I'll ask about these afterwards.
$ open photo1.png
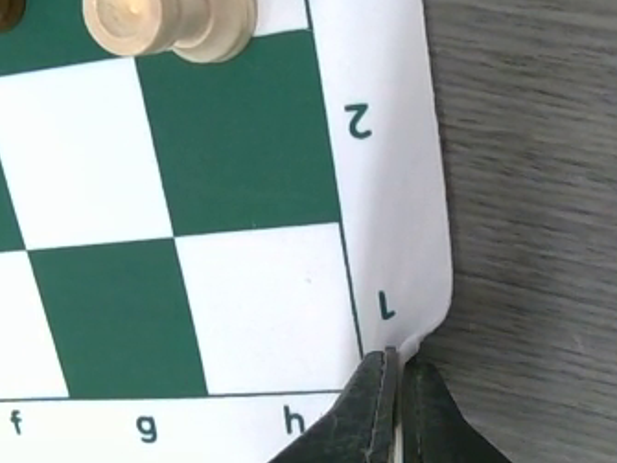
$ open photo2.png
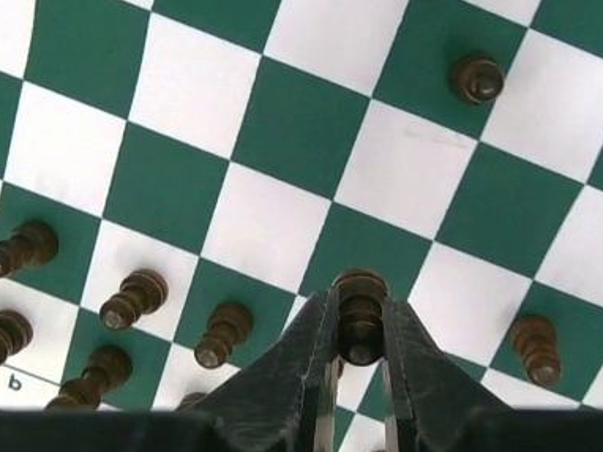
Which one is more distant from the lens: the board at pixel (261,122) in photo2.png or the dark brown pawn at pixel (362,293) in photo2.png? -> The board
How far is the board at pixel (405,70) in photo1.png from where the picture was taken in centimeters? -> Approximately 13.3 cm
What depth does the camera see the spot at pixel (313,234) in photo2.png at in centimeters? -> Approximately 21.3 cm
